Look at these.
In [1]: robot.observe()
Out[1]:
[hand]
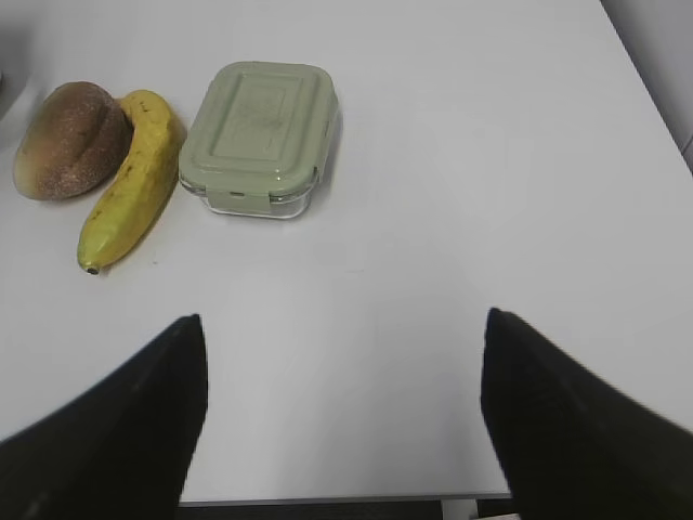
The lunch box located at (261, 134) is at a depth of 15.8 inches.
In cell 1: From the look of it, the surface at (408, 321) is 14.8 inches from the camera.
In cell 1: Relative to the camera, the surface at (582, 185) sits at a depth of 17.4 inches.
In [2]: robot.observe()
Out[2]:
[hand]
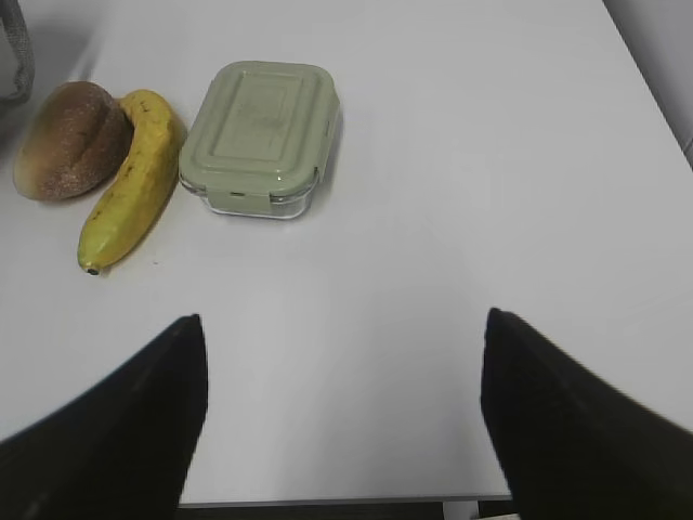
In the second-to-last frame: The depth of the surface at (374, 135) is 18.9 inches.
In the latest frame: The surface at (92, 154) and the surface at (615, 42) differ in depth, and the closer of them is the surface at (92, 154).
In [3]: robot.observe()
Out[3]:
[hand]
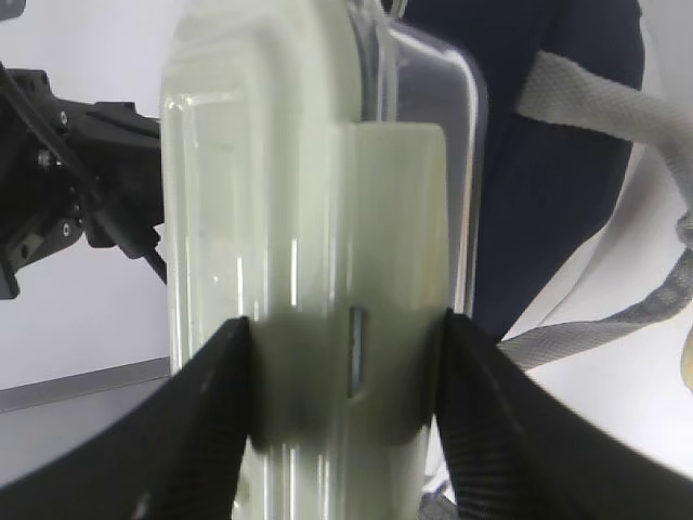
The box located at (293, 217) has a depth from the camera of 4.2 inches.
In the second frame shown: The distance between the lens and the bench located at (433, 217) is 16.8 inches.
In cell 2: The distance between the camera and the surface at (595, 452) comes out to 2.9 inches.
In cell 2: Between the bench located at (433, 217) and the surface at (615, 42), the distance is 11.7 inches.
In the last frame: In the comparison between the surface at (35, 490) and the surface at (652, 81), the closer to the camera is the surface at (35, 490).
